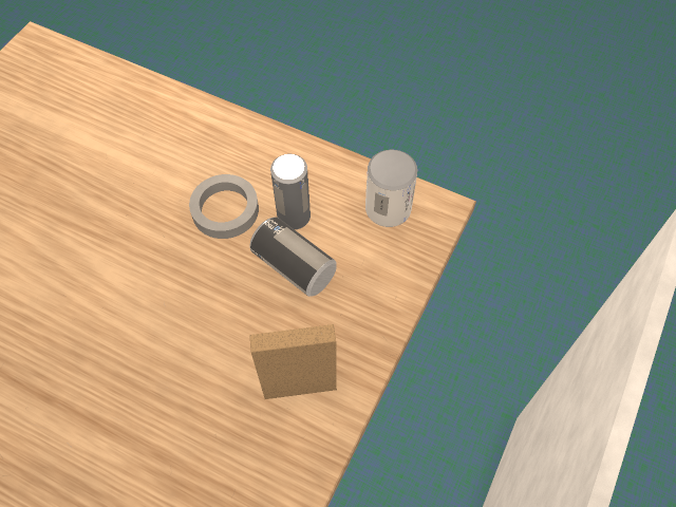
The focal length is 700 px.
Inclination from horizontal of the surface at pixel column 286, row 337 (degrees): 0 degrees
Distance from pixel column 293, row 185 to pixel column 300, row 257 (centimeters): 10.3 centimetres
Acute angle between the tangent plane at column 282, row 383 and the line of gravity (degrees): 0 degrees
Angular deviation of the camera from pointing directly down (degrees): 29 degrees
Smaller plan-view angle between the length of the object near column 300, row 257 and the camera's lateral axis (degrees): 41 degrees
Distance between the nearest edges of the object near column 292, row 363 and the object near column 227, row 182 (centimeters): 24.7 centimetres
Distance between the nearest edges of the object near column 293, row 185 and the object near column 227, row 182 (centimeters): 3.1 centimetres
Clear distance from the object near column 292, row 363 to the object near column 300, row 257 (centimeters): 11.6 centimetres
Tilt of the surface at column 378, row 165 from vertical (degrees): 90 degrees
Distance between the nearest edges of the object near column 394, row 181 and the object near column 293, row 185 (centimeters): 8.8 centimetres
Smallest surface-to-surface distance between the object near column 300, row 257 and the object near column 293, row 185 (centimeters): 0.7 centimetres
